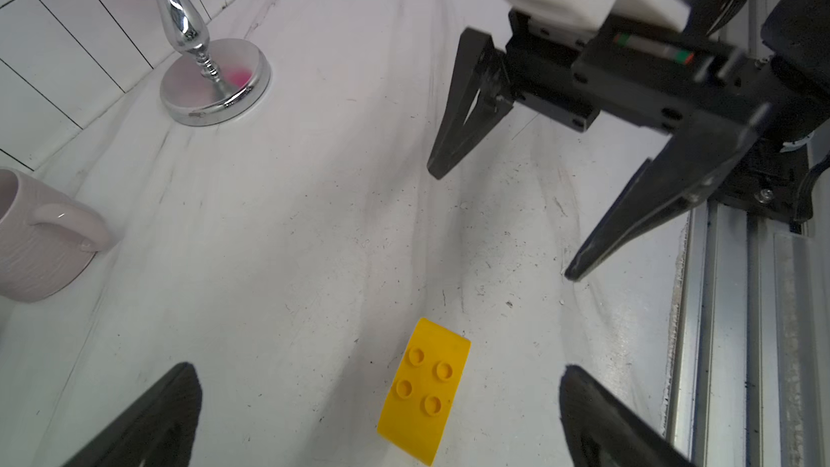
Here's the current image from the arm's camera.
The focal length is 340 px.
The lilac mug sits 36.3 centimeters from the gripper's fingertips.
